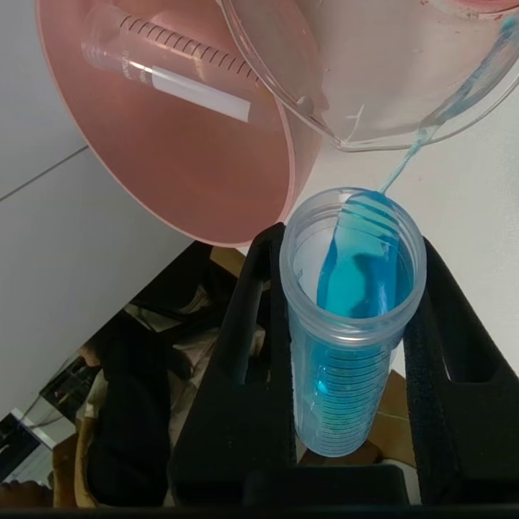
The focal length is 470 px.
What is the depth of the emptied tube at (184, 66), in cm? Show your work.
Real size ≈ 2.8 cm
Edges: (174, 95), (194, 41)
Size in pixels = √((194 − 174)² + (95 − 41)²) = 58 px
Depth = focal length × real size ÷ size in pixels = 470 × 2.8 ÷ 58 = 22.7 cm
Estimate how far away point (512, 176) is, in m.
0.22
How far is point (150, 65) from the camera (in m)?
0.23
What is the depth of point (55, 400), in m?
2.27
